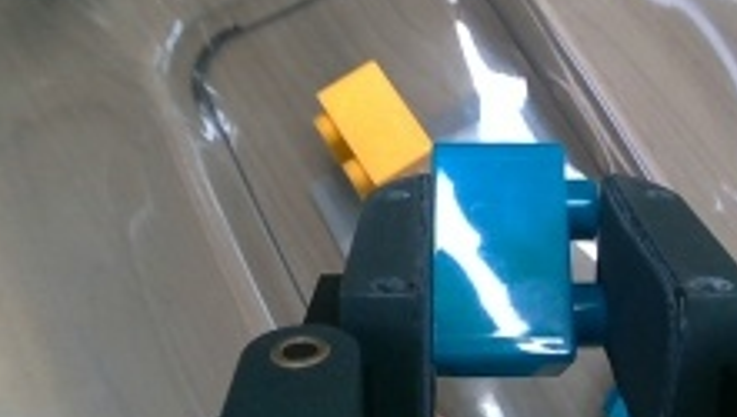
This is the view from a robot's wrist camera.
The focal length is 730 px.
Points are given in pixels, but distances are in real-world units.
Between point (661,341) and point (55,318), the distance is 21 cm.
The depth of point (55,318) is 24 cm.
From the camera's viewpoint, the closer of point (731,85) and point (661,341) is point (661,341).
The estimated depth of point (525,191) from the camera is 10 cm.
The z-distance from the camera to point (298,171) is 23 cm.
